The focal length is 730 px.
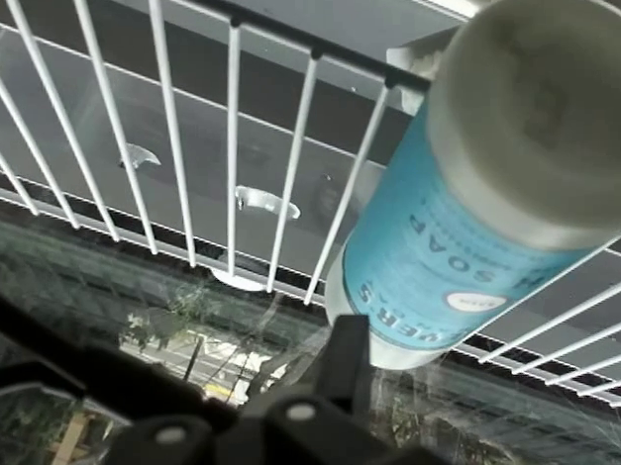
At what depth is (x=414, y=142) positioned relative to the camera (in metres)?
0.180

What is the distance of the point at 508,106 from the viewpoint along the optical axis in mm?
155

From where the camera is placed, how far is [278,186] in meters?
0.342

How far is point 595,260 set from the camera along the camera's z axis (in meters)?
0.296

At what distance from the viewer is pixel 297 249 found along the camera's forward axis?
0.409m

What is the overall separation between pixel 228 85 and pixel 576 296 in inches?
7.55

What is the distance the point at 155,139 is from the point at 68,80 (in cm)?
4.0

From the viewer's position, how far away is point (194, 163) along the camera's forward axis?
0.344 m

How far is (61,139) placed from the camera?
370 millimetres

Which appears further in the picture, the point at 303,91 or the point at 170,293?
the point at 170,293

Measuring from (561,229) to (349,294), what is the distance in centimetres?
11.9

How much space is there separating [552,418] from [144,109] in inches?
14.66

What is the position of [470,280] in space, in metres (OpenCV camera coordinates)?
(0.043, 0.013, 0.190)

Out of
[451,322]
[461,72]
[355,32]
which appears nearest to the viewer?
[461,72]

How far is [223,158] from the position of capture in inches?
13.12

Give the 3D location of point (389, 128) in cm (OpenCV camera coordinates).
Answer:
(2.9, -3.8, 26.4)

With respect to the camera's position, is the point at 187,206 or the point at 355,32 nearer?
the point at 187,206

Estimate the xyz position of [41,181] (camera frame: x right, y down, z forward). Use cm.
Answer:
(-14.5, -2.7, 42.7)

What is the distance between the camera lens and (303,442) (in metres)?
0.105

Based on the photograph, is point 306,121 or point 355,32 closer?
point 306,121

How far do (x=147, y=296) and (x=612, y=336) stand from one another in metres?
0.315

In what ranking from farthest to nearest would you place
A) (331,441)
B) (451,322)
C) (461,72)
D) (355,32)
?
(355,32), (451,322), (461,72), (331,441)

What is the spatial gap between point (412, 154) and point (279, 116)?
0.105m
